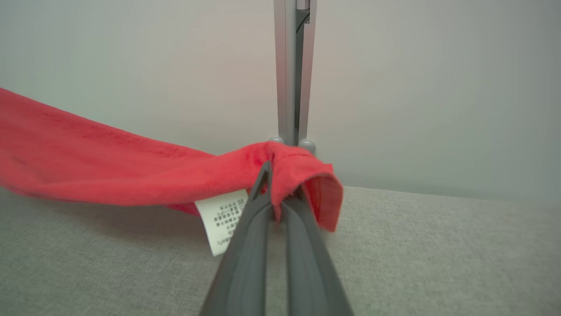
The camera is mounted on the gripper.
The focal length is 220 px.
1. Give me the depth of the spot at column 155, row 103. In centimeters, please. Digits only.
50.6
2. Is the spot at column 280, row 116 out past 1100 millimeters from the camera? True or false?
false
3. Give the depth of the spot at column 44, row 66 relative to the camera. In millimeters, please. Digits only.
505
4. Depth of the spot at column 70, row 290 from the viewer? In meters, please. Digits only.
0.129
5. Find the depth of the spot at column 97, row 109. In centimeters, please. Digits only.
55.7
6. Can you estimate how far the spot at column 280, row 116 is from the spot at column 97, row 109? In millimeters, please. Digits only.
497
